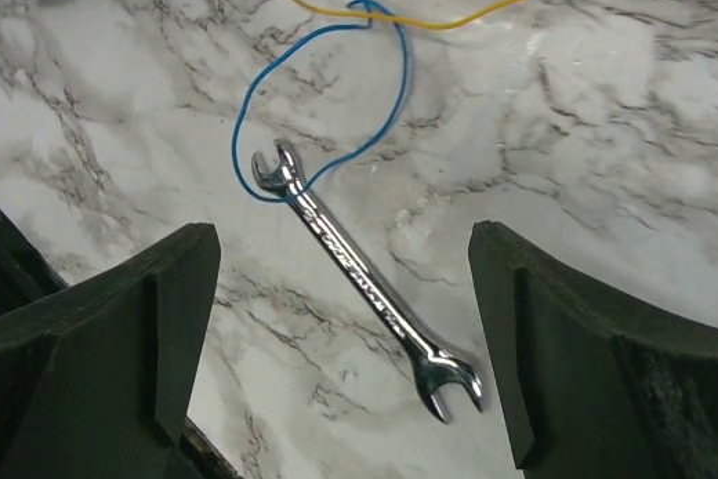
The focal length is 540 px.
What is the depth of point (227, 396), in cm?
27.8
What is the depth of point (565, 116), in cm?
20.3
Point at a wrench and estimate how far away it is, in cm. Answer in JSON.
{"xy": [437, 367], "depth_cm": 22.2}
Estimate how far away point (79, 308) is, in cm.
8.6
